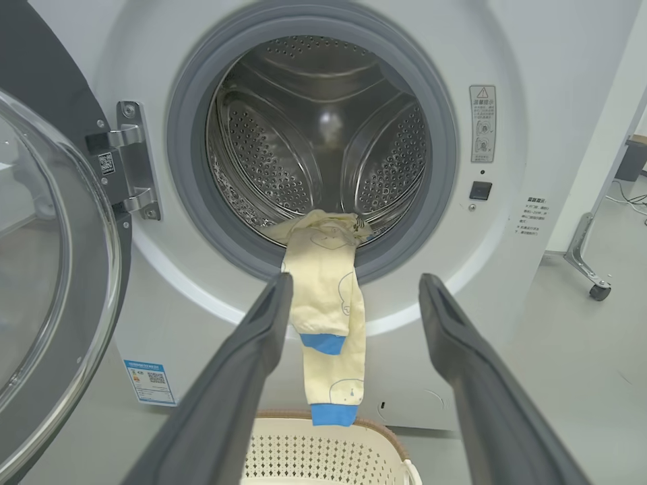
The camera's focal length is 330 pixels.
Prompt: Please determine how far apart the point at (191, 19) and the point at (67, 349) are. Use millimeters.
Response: 321 mm

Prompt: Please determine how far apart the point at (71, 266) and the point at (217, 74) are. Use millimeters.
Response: 230 mm

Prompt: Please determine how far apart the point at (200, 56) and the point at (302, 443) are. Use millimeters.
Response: 517 mm

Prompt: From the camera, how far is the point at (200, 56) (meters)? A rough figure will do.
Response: 0.33 m

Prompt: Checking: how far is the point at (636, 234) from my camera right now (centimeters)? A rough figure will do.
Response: 147 cm

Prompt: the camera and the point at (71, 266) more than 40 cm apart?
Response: no

